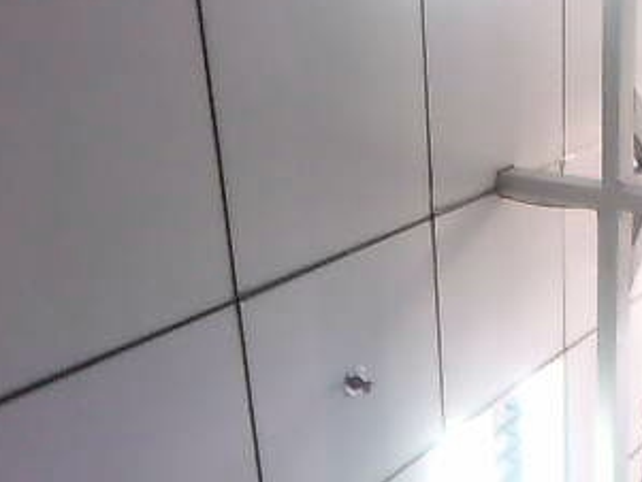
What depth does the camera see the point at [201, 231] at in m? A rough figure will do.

1.7 m

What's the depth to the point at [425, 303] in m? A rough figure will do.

2.1 m

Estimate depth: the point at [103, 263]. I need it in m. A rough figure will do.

1.5 m

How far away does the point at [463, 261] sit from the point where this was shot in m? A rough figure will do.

2.2 m

